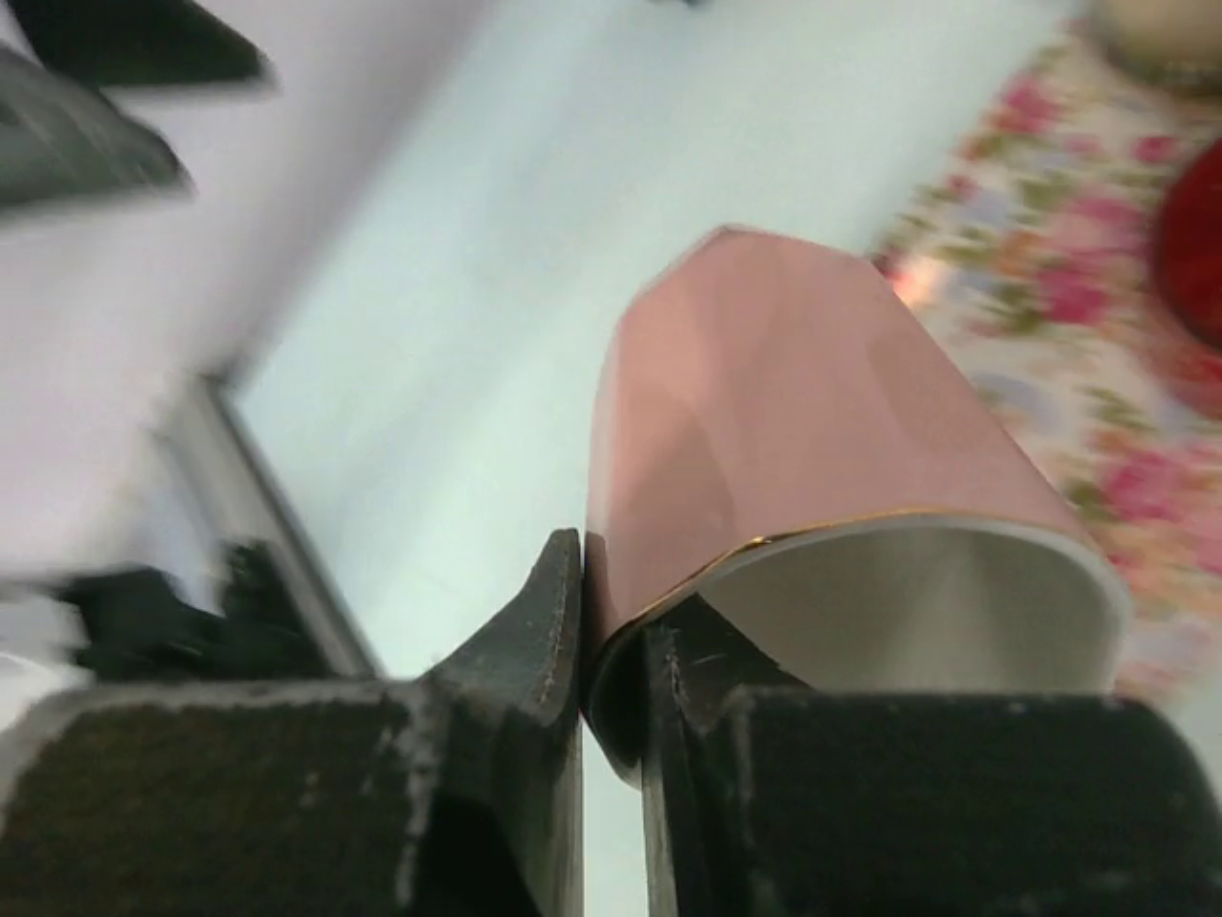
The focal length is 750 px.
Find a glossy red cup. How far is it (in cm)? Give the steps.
Location: (1186, 247)
Opposite edges: (1183, 172), (1183, 402)
Apparent size = 402 − 172 = 230 px
Real size ≈ 9.8 cm
Depth = focal length × real size / apparent size = 750 × 9.8 / 230 = 32.0 cm
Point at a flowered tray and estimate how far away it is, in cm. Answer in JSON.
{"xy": [1016, 256], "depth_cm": 33.8}
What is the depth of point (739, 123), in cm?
43.4
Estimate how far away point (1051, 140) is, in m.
0.341
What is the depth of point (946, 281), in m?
0.353
